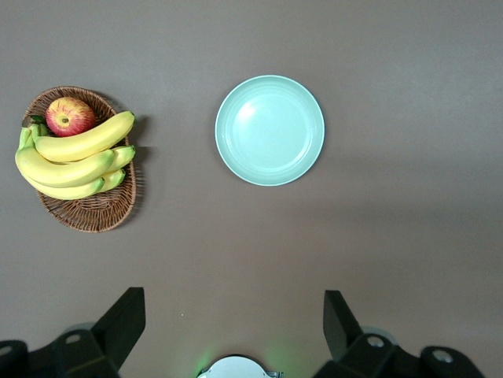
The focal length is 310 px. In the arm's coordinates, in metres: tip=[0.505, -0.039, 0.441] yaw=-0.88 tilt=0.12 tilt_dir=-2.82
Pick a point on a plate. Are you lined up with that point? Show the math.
Plate: at (269, 126)
Going straight down, the gripper lands at: (258, 180)
Gap right in the picture ≈ 0.024 m
Gap up in the picture ≈ 0.101 m
Picture right, in the arm's axes = (cos(yaw), sin(yaw)) = (cos(-0.88), sin(-0.88)) = (0.637, -0.771)
Picture up, in the arm's axes = (-sin(yaw), cos(yaw)) = (0.771, 0.637)
Move = gap right × picture right + gap up × picture up = 0.024 × (0.637, -0.771) + 0.101 × (0.771, 0.637) = (0.093, 0.046) m
New position = tip + move = (0.505, -0.039) + (0.093, 0.046) = (0.598, 0.007) m
Length of the move = √(0.093² + 0.046²) = 0.104 m
Lined up (within 0.02 m)? 0.104 ≥ 0.02, so no
